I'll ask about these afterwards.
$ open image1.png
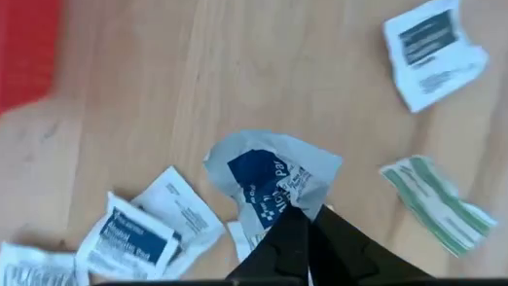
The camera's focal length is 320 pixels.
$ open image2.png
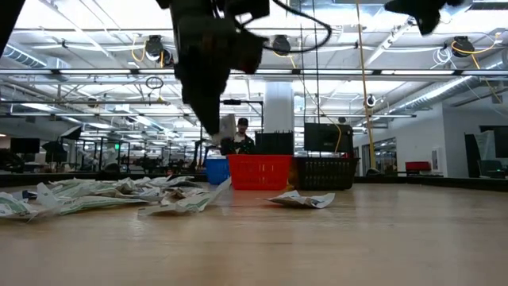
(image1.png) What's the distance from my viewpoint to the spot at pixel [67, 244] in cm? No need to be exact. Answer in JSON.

{"estimate_cm": 18}

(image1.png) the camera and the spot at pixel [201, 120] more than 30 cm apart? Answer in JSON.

{"estimate": false}

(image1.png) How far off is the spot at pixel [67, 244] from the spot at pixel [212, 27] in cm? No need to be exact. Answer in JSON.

{"estimate_cm": 14}

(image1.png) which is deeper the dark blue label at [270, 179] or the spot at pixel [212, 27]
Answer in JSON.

{"estimate": "spot at pixel [212, 27]"}

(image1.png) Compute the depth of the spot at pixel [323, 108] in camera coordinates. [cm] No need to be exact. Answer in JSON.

{"estimate_cm": 18}

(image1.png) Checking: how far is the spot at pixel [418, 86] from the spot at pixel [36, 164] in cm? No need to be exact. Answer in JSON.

{"estimate_cm": 22}

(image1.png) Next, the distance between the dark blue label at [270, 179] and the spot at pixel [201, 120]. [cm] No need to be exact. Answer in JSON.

{"estimate_cm": 8}

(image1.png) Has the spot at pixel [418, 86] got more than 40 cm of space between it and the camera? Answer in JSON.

{"estimate": false}

